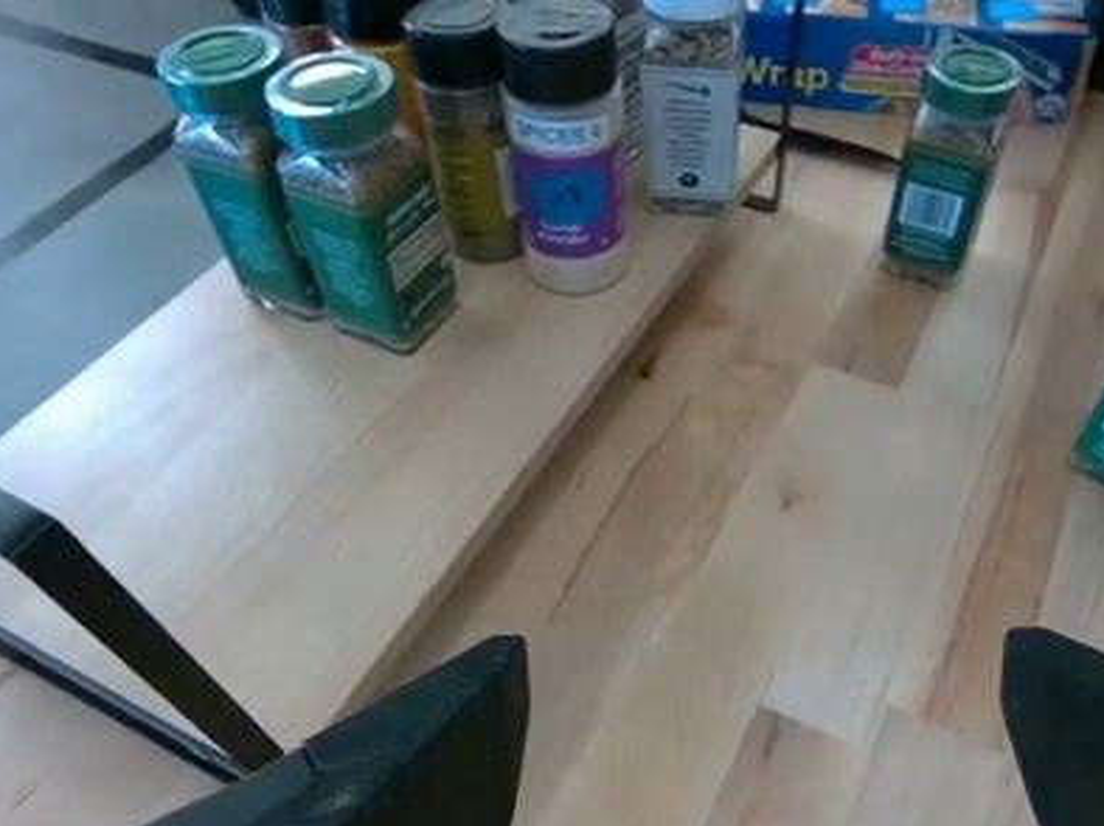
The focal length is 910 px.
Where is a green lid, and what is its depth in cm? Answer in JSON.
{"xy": [212, 68], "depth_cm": 32.1}
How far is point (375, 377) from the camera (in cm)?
37.9
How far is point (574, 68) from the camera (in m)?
0.33
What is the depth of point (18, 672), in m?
0.35
